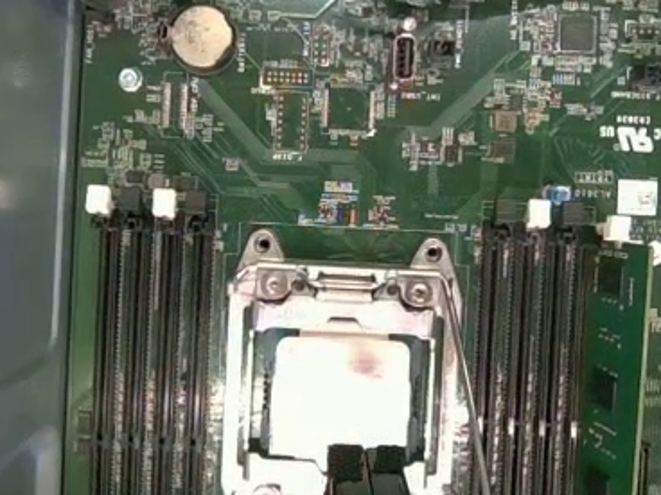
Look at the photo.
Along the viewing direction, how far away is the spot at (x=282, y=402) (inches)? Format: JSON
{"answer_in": 9.0}
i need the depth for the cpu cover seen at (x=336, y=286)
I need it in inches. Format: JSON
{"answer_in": 9.0}
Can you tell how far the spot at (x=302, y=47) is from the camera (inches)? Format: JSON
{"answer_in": 9.0}
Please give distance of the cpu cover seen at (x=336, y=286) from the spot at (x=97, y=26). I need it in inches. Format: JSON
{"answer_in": 4.6}
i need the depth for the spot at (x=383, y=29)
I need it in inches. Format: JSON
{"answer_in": 9.0}
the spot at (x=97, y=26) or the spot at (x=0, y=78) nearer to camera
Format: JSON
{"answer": "spot at (x=0, y=78)"}
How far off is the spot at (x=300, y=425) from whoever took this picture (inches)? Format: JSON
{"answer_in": 9.1}
